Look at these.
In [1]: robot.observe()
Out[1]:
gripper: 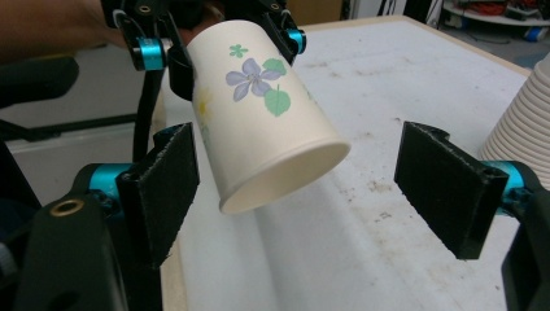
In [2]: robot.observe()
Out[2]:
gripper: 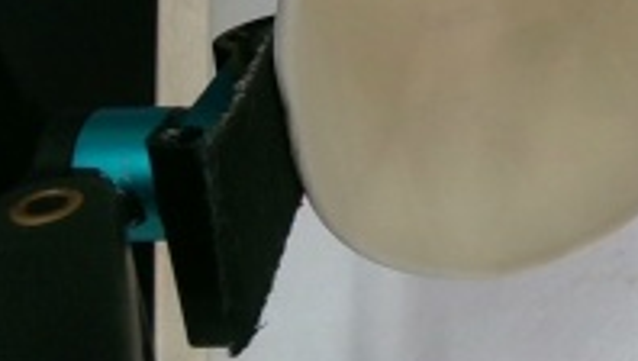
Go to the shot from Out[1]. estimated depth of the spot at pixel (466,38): 221.2 centimetres
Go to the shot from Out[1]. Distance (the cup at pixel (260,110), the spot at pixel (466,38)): 274.4 centimetres
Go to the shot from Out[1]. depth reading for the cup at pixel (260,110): 11.5 centimetres
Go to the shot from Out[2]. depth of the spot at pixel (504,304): 19.3 centimetres
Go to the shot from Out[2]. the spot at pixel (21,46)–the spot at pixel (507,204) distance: 27.5 centimetres
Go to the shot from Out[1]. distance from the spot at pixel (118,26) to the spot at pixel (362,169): 22.2 centimetres
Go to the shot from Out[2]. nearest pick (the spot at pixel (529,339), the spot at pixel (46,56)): the spot at pixel (529,339)
